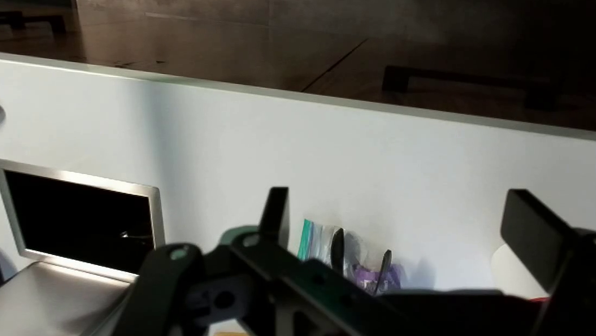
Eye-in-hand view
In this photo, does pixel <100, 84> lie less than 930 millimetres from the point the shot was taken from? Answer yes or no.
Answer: yes
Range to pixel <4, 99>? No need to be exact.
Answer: Its depth is about 585 millimetres.
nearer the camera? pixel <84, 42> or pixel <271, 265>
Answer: The nearer one is pixel <271, 265>.
